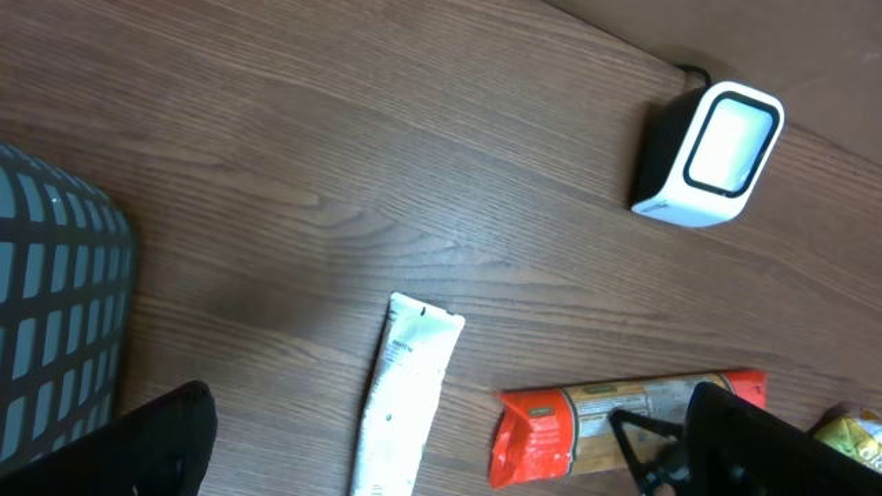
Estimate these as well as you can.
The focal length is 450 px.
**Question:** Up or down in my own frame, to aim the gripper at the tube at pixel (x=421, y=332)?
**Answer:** down

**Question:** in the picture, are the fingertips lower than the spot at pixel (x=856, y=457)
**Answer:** no

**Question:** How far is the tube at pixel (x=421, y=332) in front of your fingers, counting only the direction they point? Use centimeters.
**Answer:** 24.9 cm

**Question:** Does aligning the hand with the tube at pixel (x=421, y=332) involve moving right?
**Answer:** no

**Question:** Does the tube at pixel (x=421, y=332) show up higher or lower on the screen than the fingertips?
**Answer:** higher

